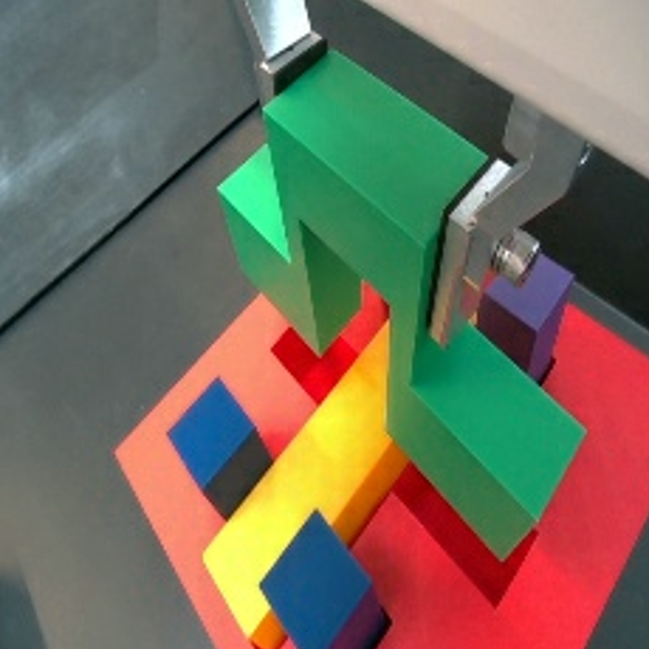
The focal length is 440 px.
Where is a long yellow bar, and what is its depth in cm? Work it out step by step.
Position in the image: (297, 503)
Edge pixels: (277, 457), (364, 518)
Span in the image = sqrt((364 - 277)^2 + (518 - 457)^2) = 106 px
Real span: about 4.8 cm
Distance = focal length * real span / span in the image = 440 * 4.8 / 106 = 19.9 cm
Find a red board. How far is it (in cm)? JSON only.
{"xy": [633, 447], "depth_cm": 21.3}
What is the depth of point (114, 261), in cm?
41.7
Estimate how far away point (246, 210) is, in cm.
19.5
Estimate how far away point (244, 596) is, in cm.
18.4
